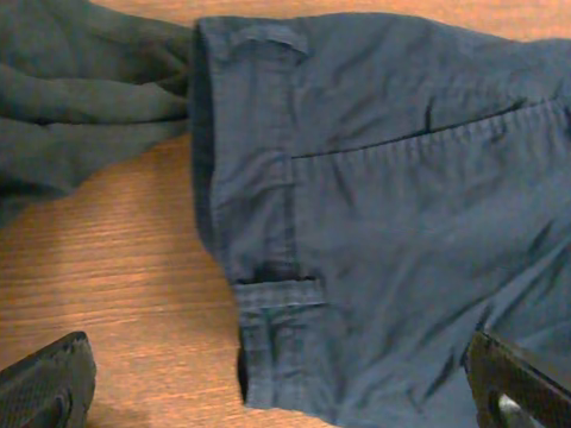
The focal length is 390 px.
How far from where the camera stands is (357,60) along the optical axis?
205mm

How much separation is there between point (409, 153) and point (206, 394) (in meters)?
0.176

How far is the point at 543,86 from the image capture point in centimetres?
23.5

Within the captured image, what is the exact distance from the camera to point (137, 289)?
22.6 cm

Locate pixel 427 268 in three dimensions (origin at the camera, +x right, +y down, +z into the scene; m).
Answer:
(0.079, 0.030, 0.214)

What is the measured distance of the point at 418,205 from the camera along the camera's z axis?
8.31 inches

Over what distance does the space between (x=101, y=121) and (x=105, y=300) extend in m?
0.101

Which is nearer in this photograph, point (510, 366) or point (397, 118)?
point (510, 366)

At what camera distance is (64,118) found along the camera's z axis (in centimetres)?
19.2

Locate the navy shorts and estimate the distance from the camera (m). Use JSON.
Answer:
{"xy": [437, 203], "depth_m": 0.213}

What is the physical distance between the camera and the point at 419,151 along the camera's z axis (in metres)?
0.212

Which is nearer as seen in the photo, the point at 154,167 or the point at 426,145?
the point at 426,145

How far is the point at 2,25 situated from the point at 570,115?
33.1cm

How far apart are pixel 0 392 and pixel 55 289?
179 millimetres

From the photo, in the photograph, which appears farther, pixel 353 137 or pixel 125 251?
pixel 125 251

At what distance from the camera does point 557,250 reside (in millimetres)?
233

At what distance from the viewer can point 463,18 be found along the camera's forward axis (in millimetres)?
293

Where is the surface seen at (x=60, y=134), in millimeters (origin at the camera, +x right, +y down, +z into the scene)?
(-111, -39, 189)
